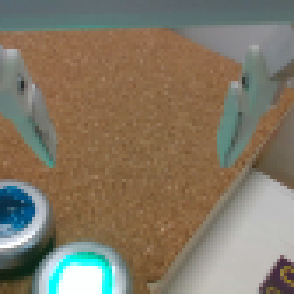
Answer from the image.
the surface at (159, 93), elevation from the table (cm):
0.0
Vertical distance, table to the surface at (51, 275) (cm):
4.0
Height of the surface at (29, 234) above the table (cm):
3.6
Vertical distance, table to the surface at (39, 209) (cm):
3.7
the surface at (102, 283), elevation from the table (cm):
3.9
